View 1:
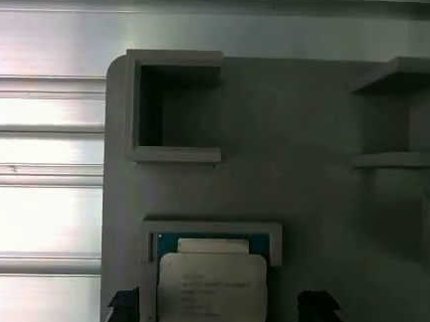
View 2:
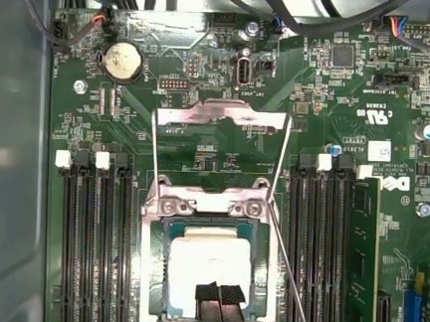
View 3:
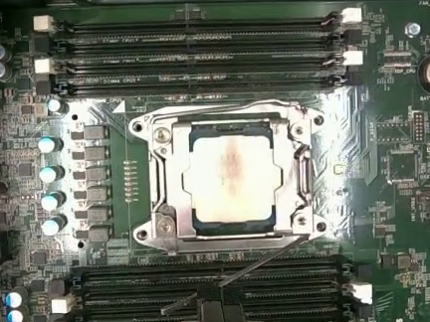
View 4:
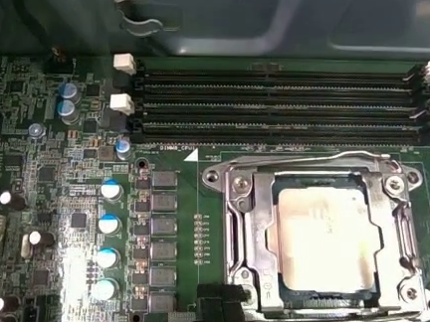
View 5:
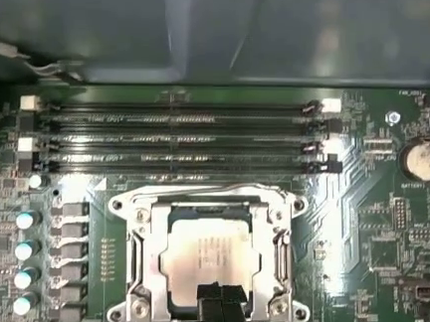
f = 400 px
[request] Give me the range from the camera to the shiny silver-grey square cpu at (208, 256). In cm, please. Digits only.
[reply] 19.9
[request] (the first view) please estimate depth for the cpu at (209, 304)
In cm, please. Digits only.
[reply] 15.7
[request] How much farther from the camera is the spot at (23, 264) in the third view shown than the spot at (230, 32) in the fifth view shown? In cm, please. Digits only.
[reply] 5.9
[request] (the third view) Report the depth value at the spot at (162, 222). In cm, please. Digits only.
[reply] 20.1
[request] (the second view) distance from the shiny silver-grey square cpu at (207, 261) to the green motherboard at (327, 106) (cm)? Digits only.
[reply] 10.9
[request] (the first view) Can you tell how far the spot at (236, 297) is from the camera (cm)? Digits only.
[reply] 15.7
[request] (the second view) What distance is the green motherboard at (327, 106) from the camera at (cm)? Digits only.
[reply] 22.5
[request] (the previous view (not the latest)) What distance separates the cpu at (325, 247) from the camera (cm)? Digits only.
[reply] 17.1
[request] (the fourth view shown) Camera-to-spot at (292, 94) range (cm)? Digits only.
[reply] 19.3
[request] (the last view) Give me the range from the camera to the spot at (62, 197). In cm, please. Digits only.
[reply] 20.2
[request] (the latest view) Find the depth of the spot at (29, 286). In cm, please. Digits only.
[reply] 19.8
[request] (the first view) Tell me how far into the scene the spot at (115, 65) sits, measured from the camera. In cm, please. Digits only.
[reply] 17.0
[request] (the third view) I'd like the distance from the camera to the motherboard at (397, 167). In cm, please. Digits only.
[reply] 21.7
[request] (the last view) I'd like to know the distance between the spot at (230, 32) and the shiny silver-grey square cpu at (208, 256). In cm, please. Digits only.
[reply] 11.0
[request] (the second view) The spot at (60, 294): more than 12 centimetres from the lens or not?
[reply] yep
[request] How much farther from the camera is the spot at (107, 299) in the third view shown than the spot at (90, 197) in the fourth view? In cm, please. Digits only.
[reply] 2.8
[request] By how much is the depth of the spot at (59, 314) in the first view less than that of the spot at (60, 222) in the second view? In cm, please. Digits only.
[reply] 4.3
